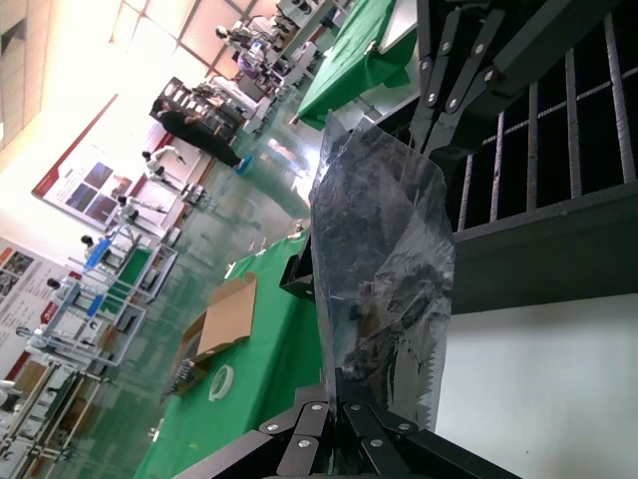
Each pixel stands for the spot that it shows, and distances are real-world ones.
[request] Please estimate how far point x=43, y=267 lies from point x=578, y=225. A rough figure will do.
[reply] 7.9 metres
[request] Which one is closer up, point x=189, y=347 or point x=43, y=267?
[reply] point x=189, y=347
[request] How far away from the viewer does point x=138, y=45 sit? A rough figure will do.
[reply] 7.2 metres
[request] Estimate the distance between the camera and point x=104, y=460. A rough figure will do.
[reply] 4.2 metres
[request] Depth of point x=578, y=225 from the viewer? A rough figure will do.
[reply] 0.3 metres
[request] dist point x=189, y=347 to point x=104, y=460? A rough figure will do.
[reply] 4.0 metres
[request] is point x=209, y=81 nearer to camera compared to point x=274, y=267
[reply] no
